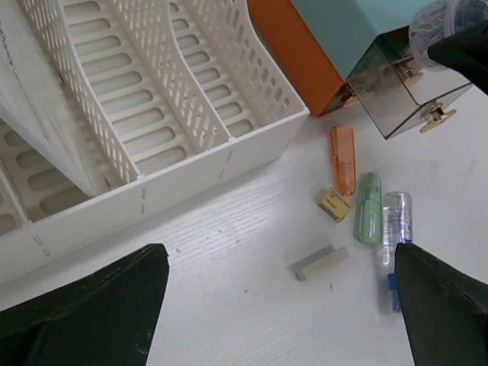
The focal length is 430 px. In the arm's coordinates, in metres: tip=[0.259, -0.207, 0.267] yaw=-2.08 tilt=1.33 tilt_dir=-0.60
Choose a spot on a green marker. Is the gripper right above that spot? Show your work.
Green marker: pixel (369, 220)
Where the gripper would land: (191, 339)
Error right in the picture ≈ 0.175 m
Error up in the picture ≈ 0.128 m
Picture right, in the arm's axes = (cos(yaw), sin(yaw)) = (cos(-2.08), sin(-2.08)) = (-0.487, -0.873)
Picture up, in the arm's axes = (-sin(yaw), cos(yaw)) = (0.873, -0.487)
Move = error right × picture right + error up × picture up = 0.175 × (-0.487, -0.873) + 0.128 × (0.873, -0.487) = (0.027, -0.215) m
New position = tip + move = (0.259, -0.207) + (0.027, -0.215) = (0.286, -0.422) m
Length of the move = √(0.027² + (-0.215)²) = 0.217 m
Lined up (within 0.02 m)? 0.217 ≥ 0.02, so no
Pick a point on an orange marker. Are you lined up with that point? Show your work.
Orange marker: pixel (341, 136)
Where the gripper would land: (191, 339)
Error right in the picture ≈ 0.145 m
Error up in the picture ≈ 0.226 m
Picture right, in the arm's axes = (cos(yaw), sin(yaw)) = (cos(-2.08), sin(-2.08)) = (-0.487, -0.873)
Picture up, in the arm's axes = (-sin(yaw), cos(yaw)) = (0.873, -0.487)
Move = error right × picture right + error up × picture up = 0.145 × (-0.487, -0.873) + 0.226 × (0.873, -0.487) = (0.127, -0.237) m
New position = tip + move = (0.259, -0.207) + (0.127, -0.237) = (0.386, -0.444) m
Length of the move = √(0.127² + (-0.237)²) = 0.269 m
Lined up (within 0.02 m)? 0.269 ≥ 0.02, so no
